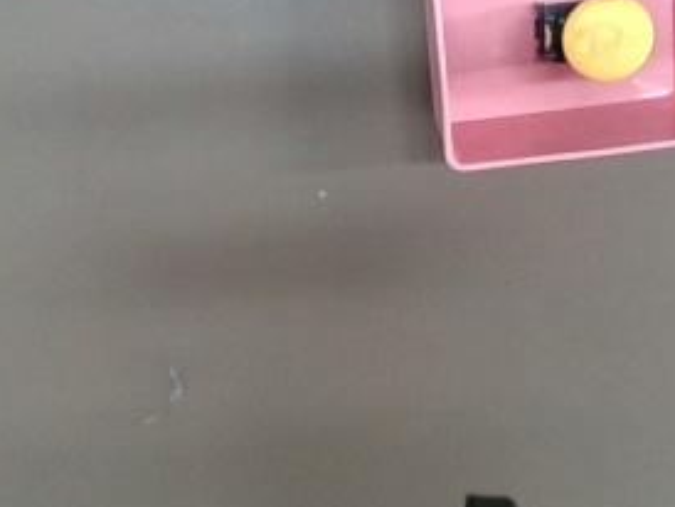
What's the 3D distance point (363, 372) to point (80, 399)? ~6.4 in
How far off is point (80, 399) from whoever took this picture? ~21.6 in
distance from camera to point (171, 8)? ~19.1 in
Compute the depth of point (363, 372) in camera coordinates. ~21.9 in
